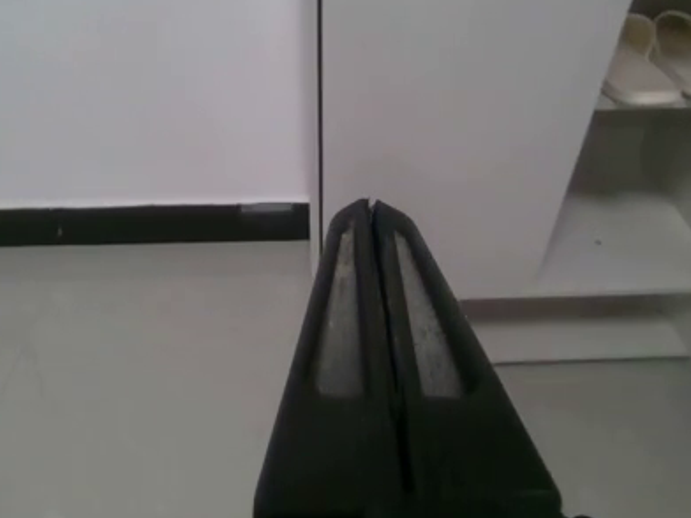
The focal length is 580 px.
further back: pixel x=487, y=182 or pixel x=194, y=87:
pixel x=194, y=87
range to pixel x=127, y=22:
81 cm
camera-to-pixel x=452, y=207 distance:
67 cm
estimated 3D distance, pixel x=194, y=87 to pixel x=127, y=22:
13 cm
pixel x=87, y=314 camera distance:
95 cm
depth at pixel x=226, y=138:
95 cm
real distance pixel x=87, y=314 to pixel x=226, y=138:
38 cm
